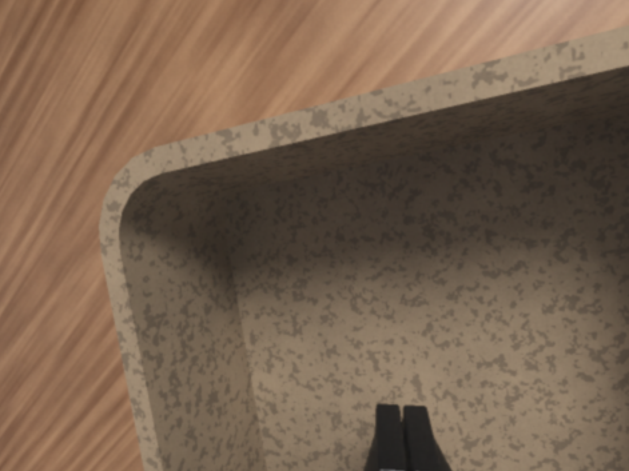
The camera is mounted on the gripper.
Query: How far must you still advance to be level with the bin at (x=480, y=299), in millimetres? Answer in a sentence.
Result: Ignoring sideways offset, the bin at (x=480, y=299) is ahead of the fingertips along the approach axis by 23 millimetres.
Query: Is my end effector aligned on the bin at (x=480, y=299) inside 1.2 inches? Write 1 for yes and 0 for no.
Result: 0
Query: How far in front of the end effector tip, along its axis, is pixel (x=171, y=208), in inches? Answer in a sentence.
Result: The fingertips would draw level with pixel (x=171, y=208) after a forward move of 0.6 inches.
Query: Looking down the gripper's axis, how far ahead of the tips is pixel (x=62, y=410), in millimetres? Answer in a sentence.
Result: The along-axis distance from the fingertips to pixel (x=62, y=410) works out to 65 millimetres.
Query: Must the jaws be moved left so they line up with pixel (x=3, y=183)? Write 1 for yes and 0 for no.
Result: 1
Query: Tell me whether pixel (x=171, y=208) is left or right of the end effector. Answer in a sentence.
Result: Pixel (x=171, y=208) lies to the gripper's left.
